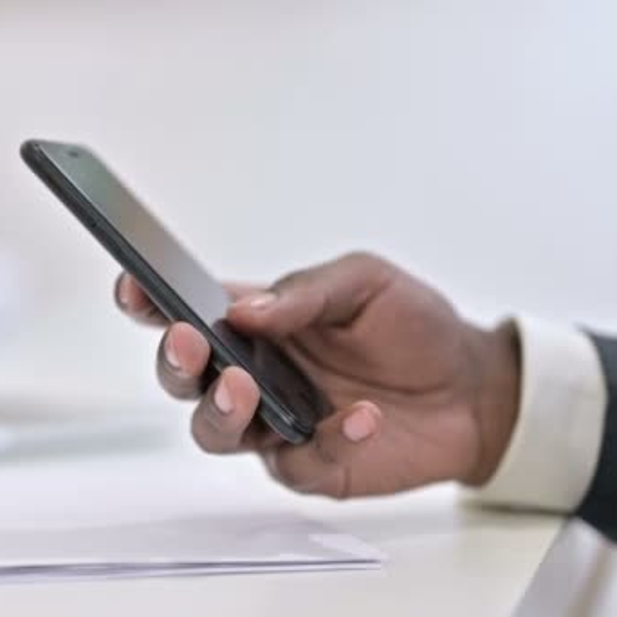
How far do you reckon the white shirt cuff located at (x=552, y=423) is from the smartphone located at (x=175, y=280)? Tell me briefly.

It's about 16.9 cm.

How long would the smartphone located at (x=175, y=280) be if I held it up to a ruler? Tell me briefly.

It comes to about 13.7 cm.

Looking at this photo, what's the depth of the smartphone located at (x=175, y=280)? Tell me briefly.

Estimated at 63.1 cm.

